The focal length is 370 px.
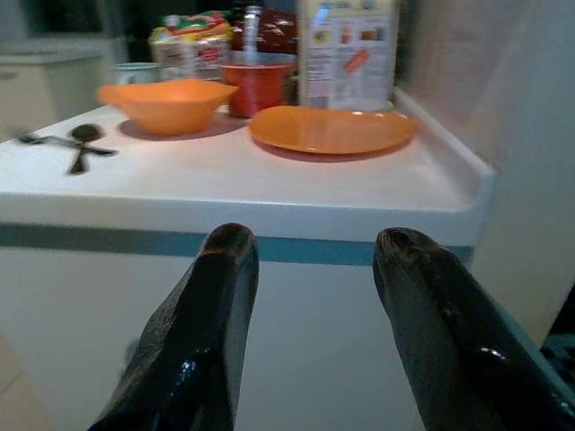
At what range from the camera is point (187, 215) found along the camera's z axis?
32.0 cm

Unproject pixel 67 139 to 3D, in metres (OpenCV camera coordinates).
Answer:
(-0.281, -0.089, 0.466)

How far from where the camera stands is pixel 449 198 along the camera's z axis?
12.29 inches

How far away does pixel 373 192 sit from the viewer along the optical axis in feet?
1.074

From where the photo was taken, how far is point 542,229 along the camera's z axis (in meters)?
0.299

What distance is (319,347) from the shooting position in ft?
1.261

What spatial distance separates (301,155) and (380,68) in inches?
9.19

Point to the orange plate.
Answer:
[331, 127]

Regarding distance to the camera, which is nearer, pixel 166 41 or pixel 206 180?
pixel 206 180

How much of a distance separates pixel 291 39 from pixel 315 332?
47.9 centimetres

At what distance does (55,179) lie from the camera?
360mm

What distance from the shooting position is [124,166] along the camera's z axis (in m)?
0.391

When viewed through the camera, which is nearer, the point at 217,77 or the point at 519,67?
the point at 519,67

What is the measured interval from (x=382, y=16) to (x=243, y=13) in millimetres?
253

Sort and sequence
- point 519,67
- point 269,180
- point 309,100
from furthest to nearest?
1. point 309,100
2. point 269,180
3. point 519,67

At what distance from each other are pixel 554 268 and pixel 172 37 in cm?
66.3

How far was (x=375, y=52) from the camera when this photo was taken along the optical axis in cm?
53.7

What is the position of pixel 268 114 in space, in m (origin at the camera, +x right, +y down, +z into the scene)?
(-0.027, -0.139, 0.534)
